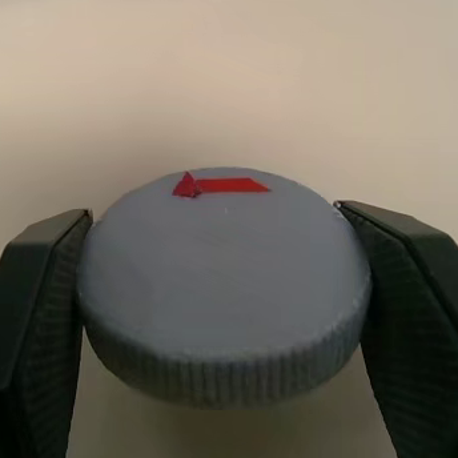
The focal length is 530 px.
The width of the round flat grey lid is 44 mm.
